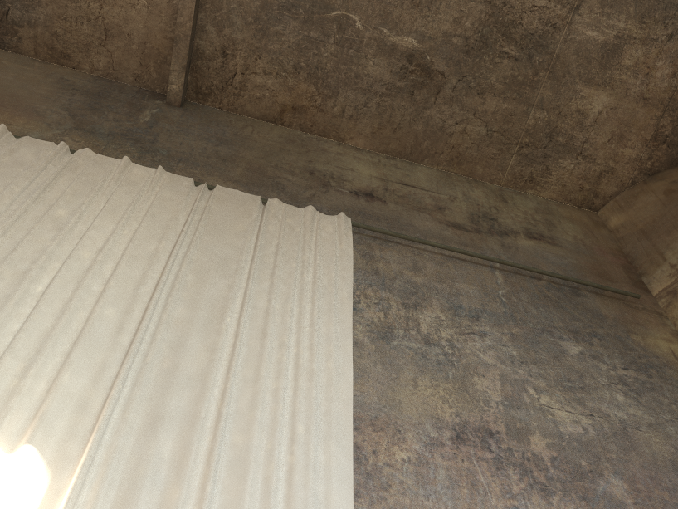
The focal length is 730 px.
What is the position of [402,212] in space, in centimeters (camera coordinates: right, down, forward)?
(78, -52, 910)

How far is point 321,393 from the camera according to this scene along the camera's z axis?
5295mm

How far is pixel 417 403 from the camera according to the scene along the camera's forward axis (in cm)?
574

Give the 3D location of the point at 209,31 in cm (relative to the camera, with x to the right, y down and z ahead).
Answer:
(-169, -290, 1008)

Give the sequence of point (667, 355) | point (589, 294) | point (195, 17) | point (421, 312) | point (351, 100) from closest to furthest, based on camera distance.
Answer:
point (421, 312)
point (667, 355)
point (589, 294)
point (195, 17)
point (351, 100)

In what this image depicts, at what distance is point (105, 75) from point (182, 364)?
6.44 metres

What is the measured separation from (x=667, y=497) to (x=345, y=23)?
7.13m

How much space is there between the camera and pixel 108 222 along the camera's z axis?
21.8 feet

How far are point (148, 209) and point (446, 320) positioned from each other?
9.95ft

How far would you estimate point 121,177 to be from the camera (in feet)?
24.7

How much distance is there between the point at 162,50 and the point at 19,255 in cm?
516

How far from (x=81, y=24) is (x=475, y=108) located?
536cm

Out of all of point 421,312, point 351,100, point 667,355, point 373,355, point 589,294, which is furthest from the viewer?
point 351,100

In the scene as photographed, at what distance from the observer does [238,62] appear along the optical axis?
10.2 meters

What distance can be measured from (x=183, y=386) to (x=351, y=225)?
3456 mm

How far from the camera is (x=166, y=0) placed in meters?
9.92

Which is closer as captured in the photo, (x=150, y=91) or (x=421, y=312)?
(x=421, y=312)

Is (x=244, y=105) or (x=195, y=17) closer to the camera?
(x=195, y=17)

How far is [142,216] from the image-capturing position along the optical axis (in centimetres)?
696

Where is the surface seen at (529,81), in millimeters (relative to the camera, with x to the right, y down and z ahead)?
(2641, -2368, 10297)

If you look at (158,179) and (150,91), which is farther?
(150,91)

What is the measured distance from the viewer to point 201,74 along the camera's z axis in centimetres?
1033

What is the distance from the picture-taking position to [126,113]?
9471mm
